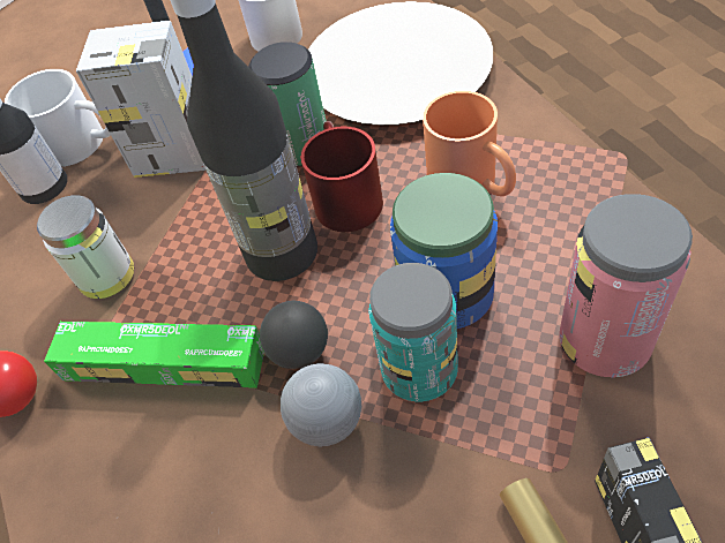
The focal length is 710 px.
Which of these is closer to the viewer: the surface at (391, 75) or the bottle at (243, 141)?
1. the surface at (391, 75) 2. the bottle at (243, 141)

2

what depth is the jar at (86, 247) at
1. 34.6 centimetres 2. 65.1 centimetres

2

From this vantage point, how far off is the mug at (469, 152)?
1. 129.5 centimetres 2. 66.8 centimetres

2

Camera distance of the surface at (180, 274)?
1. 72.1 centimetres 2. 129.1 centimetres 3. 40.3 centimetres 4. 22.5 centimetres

1

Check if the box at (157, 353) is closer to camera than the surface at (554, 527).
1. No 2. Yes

1

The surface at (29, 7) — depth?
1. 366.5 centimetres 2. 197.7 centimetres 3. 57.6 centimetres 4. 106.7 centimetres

4

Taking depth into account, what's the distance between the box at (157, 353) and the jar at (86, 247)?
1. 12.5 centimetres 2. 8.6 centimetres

1

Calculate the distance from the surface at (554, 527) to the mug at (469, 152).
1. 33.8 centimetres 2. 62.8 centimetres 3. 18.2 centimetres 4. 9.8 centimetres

1

